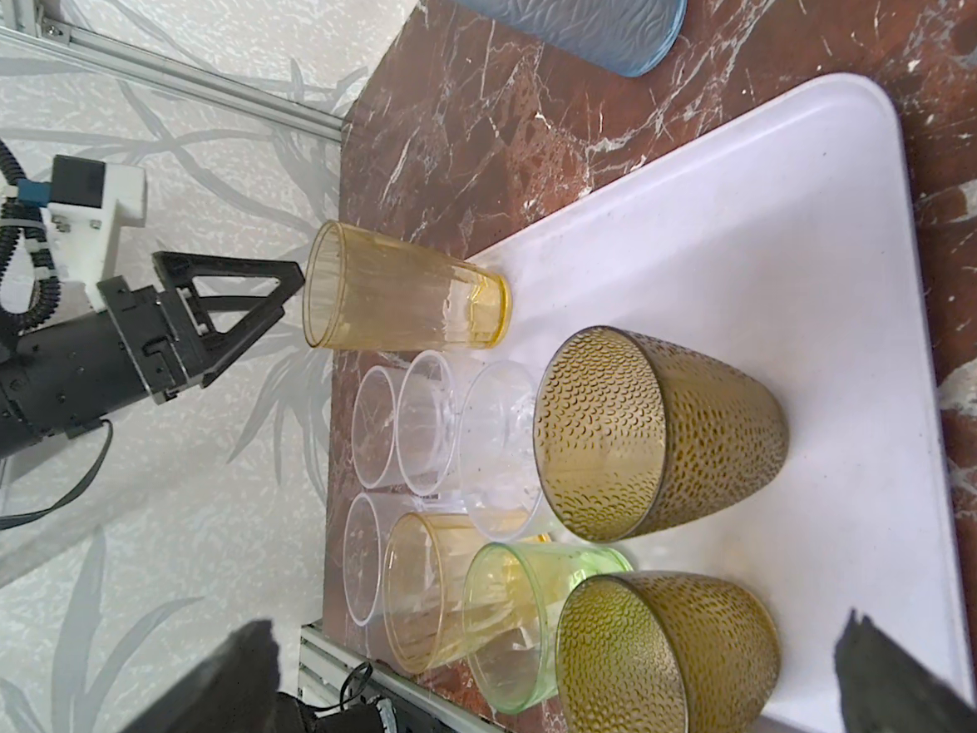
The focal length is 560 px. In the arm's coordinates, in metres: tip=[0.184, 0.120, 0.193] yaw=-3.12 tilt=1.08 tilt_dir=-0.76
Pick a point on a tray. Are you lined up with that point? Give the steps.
Tray: at (740, 251)
Spot straight below the gripper: (938, 543)
Offset right in the image ≈ -0.076 m
Offset up in the image ≈ 0.124 m
Image right, in the arm's axes = (cos(yaw), sin(yaw)) = (cos(-3.12), sin(-3.12)) = (-1.000, -0.022)
Image up, in the arm's axes = (-sin(yaw), cos(yaw)) = (0.022, -1.000)
Move = offset right * image right + offset up * image up = -0.076 * (-1.000, -0.022) + 0.124 * (0.022, -1.000) = (0.079, -0.122) m
Target = tip + move = (0.184, 0.120) + (0.079, -0.122) = (0.263, -0.002) m
Length of the move = sqrt(0.079^2 + (-0.122)^2) = 0.145 m
Lined up (within 0.02 m)? 0.145 >= 0.02, so no
